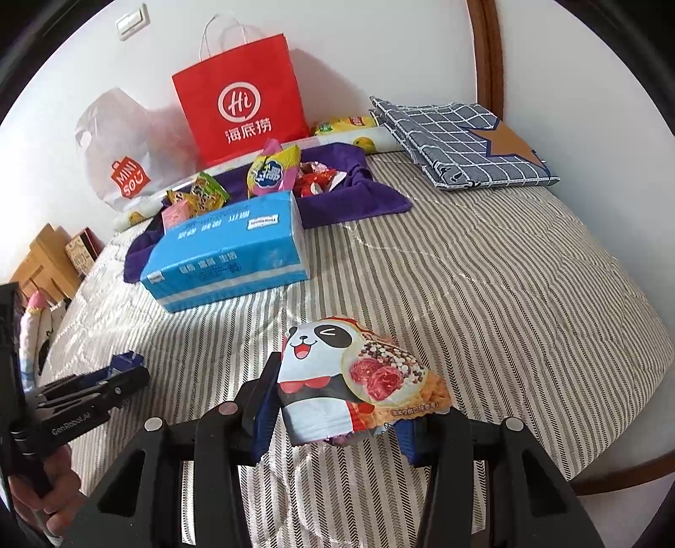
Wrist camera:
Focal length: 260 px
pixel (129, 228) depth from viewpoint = 44.6 centimeters
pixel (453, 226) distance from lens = 25.3 centimeters
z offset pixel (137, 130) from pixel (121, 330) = 9.1 centimeters
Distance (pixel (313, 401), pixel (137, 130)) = 57.4 centimeters
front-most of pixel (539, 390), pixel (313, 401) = pixel (313, 401)
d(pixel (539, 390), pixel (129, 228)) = 72.0 centimeters
